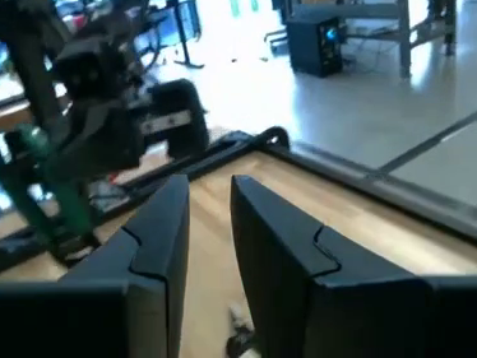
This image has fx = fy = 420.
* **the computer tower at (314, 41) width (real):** 0.43 m
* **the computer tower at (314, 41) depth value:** 3.50 m
